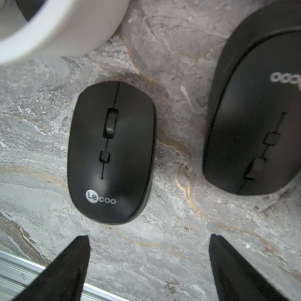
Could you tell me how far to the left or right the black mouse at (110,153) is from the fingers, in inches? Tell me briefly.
Probably 1.0 in left.
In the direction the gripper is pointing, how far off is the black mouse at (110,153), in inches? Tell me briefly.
Close to 1.1 in.
